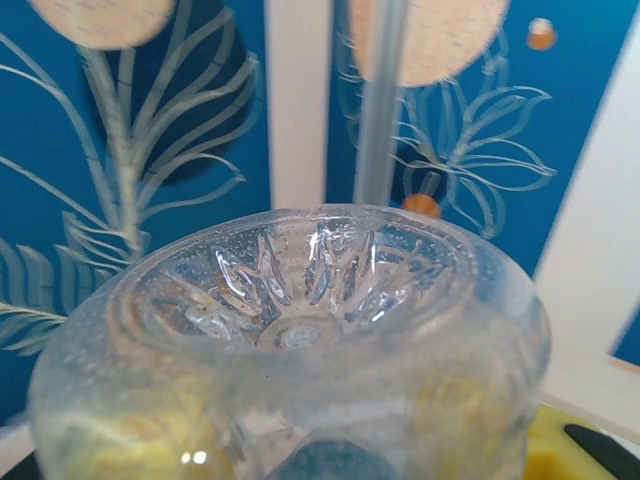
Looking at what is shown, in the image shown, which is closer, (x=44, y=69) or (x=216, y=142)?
(x=44, y=69)

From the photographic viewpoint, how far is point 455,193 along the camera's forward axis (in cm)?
59.3

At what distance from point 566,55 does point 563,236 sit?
9.00 inches

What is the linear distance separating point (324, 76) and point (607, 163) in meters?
0.357

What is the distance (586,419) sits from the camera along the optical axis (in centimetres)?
61.7

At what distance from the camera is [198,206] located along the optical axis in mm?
365

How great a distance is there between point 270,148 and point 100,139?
0.616 ft

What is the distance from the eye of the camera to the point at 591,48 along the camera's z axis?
43.4 centimetres

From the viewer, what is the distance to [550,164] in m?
0.504

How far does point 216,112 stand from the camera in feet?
1.143

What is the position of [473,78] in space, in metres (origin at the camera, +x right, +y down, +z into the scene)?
(0.201, -0.212, 0.513)

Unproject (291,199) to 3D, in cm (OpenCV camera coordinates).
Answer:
(-3.6, -5.0, 49.0)

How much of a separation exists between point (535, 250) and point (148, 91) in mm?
527

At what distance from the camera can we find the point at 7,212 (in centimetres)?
23.7

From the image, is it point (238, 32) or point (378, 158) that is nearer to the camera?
point (238, 32)

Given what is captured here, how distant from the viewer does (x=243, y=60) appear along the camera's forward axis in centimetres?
35.6

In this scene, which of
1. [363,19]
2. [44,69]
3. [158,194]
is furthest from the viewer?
[363,19]

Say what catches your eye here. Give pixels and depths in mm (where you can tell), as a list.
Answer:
- clear bottle [300, 300]
- blue wall panel [91, 251]: 289 mm
